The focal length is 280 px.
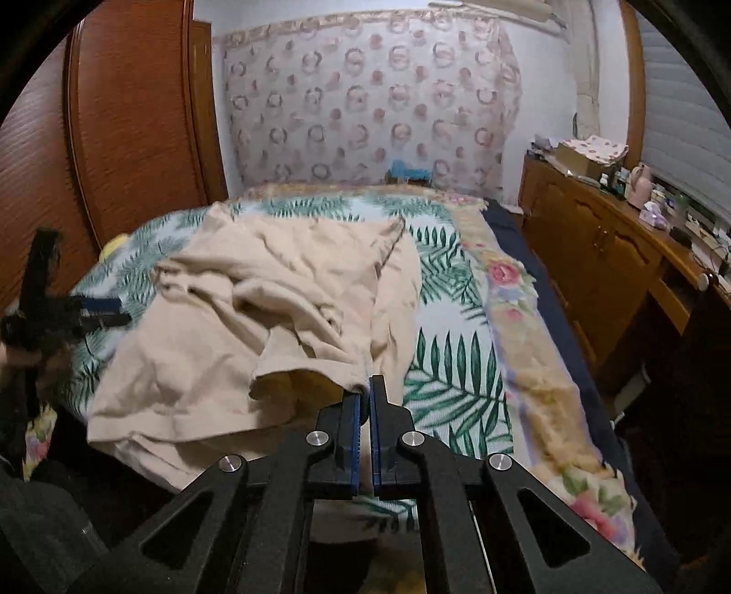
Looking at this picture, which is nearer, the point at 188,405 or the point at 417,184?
the point at 188,405

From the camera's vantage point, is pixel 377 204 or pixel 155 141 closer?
pixel 377 204

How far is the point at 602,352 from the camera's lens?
92.2 centimetres

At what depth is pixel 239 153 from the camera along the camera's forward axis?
6.412 ft

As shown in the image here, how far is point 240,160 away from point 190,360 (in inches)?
97.05

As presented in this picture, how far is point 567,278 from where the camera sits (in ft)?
4.133

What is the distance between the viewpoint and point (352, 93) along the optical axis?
1605 mm

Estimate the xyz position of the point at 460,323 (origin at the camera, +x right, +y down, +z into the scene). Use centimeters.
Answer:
(6.9, 0.9, 20.3)

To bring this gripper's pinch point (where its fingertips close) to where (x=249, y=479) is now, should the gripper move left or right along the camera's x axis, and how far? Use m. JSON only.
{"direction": "left", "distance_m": 0.031}

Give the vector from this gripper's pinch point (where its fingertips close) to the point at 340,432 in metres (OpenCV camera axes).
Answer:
(-0.009, -0.001, -0.051)

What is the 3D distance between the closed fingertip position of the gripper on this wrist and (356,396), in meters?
0.031

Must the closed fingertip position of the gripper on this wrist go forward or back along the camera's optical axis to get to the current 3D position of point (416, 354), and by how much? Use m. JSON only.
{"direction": "forward", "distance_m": 0.052}

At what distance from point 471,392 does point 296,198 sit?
40.6 cm

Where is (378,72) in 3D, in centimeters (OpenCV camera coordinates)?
(8.0, -168.4, 147.9)

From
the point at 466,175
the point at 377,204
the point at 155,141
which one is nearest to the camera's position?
the point at 377,204

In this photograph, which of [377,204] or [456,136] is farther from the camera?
[456,136]

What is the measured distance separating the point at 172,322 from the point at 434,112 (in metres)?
2.120

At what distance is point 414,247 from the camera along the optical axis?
278mm

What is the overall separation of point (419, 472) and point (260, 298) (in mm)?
136

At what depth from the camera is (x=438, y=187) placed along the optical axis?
1.942m

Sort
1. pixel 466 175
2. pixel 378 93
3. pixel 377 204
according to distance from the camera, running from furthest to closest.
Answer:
pixel 466 175 > pixel 378 93 > pixel 377 204

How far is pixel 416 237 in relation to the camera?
311 millimetres

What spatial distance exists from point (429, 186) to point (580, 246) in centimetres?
105.2

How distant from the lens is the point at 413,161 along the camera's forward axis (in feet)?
6.144

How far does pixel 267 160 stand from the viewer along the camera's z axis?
1.983 m

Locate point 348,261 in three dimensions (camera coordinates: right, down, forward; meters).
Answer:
(-0.015, -0.041, 0.230)

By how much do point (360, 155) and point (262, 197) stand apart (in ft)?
3.204
